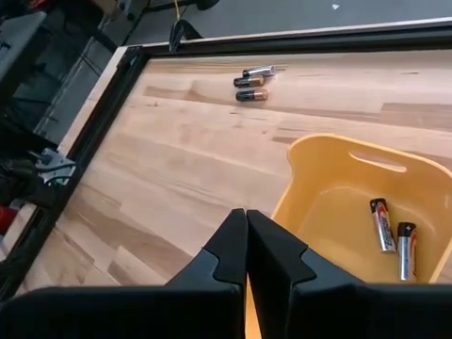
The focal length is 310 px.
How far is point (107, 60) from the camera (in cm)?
298.5
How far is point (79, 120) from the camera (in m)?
0.750
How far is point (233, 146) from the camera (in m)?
0.438
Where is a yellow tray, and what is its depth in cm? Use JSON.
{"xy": [349, 170], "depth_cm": 29.2}
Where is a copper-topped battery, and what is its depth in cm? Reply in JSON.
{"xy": [247, 81], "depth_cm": 45.9}
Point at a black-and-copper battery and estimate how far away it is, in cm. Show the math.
Location: (379, 207)
Endpoints: (376, 199), (389, 251)
Apparent size = sqrt((389 - 376)^2 + (251 - 199)^2) = 54 px
Real size ≈ 4.7 cm
Depth = focal length * real size / apparent size = 310 * 4.7 / 54 = 27.0 cm
